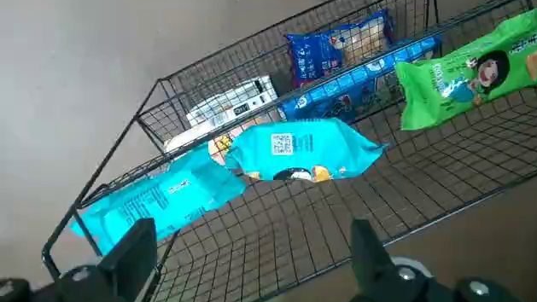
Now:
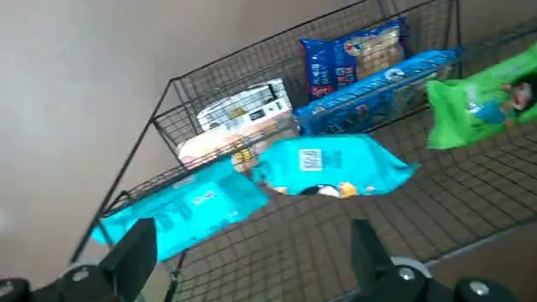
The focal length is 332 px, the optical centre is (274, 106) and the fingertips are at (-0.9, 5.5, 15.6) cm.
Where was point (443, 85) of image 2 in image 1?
[411, 65]
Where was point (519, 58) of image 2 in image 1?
[486, 36]
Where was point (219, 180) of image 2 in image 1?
[195, 168]
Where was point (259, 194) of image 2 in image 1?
[236, 182]
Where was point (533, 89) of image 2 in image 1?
[498, 65]
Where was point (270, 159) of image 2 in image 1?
[241, 144]
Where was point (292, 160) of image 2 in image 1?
[263, 145]
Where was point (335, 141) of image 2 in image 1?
[306, 125]
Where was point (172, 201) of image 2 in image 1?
[148, 191]
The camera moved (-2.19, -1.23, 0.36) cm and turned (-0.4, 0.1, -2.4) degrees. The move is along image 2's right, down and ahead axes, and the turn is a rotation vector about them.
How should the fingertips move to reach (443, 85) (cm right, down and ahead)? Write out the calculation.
In image 1: (411, 65)
Lens distortion: small
With the camera's turn undone = (411, 65) rotated by (0.4, -0.1, 2.4) degrees = (412, 68)
Shift in x = 412 - 443 = -31 px
Pixels from centre = 412 - 274 = 138 px
Depth = (focal length * move right - pixels from centre * move ahead) / shift = (332 * (-2.19) - 138 * 0.36) / (-31) = (-727.08 - 49.68) / (-31) = -776.76 / (-31) = 25.1 cm
Right of the camera = (x - centre x) * depth / focal length = (443 - 274) * 25.1 / 332 = 12.8 cm
Down from the camera = (y - centre y) * depth / focal length = (85 - 106) * 25.1 / 332 = -1.6 cm
Offset = (right, down, depth) - fingertips = (12.8, -1.6, 25.1) - (-0.9, 5.5, 15.6) = (13.7, -7.1, 9.5) cm
Between the fingers? no
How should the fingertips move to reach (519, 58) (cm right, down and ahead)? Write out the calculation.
In image 1: (486, 36)
Lens distortion: small
With the camera's turn undone = (486, 36) rotated by (0.4, -0.1, 2.4) degrees = (488, 43)
Shift in x = 488 - 519 = -31 px
Pixels from centre = 488 - 274 = 214 px
Depth = (focal length * move right - pixels from centre * move ahead) / shift = (332 * (-2.19) - 214 * 0.36) / (-31) = (-727.08 - 77.04) / (-31) = -804.12 / (-31) = 25.9 cm
Right of the camera ≈ 19.4 cm
Down from the camera ≈ -3.8 cm
Offset = (right, down, depth) - fingertips = (19.4, -3.8, 25.9) - (-0.9, 5.5, 15.6) = (20.3, -9.3, 10.3) cm
Between the fingers? no
